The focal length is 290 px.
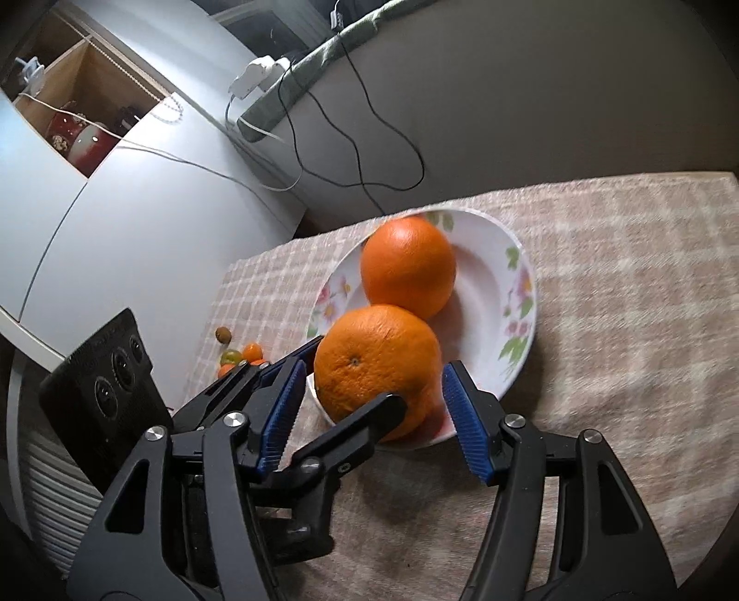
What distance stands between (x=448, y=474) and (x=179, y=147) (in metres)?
0.736

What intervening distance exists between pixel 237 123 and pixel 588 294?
719 millimetres

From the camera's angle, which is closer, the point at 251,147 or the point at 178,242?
the point at 178,242

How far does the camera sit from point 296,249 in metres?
0.399

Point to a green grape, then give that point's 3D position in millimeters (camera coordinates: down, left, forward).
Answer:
(228,357), at (86, 187, 333)

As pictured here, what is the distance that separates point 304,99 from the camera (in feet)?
1.460

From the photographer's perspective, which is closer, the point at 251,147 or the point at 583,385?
the point at 583,385

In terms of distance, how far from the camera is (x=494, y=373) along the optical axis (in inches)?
5.38

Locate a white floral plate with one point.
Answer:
[503, 272]

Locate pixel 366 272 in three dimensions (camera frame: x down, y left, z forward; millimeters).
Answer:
(-12, 3, 181)

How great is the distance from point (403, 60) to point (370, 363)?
1.532ft

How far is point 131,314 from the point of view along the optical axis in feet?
0.402

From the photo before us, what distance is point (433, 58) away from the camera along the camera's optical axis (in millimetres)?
332

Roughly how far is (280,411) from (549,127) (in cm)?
55.6

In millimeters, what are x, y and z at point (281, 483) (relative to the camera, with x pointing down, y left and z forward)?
(72, 33, 84)

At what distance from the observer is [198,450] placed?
0.064 metres

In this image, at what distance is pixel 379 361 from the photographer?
0.129 m

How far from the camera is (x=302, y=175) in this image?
654 mm

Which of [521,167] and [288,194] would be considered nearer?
[521,167]
